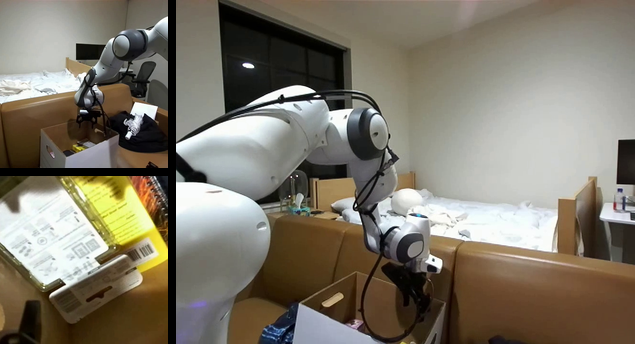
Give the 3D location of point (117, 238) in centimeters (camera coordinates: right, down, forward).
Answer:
(3.3, -2.1, 30.6)

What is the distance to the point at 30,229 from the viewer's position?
29.0 centimetres

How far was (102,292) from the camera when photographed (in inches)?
12.62

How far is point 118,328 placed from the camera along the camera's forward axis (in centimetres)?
28.3

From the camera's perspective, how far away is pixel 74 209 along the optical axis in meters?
0.29

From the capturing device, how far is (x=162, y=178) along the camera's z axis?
1.023 ft

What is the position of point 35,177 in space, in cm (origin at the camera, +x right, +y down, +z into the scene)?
(-4.3, -7.3, 27.1)

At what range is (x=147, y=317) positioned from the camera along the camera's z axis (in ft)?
0.90

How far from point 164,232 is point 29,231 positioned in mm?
144

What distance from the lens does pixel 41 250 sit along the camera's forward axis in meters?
0.30

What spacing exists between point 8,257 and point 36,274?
0.112 feet

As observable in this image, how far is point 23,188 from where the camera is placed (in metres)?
0.27

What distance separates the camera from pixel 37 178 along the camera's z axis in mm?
271

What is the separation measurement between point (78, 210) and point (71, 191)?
0.02m

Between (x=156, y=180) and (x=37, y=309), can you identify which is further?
(x=156, y=180)

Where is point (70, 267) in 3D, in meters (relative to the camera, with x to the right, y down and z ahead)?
(-0.014, 0.008, 0.311)

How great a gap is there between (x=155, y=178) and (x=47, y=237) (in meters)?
0.12

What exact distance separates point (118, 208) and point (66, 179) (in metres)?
0.06

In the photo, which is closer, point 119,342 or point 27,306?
point 27,306

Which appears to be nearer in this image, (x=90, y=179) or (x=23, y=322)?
(x=23, y=322)

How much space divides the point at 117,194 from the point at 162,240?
0.222 ft
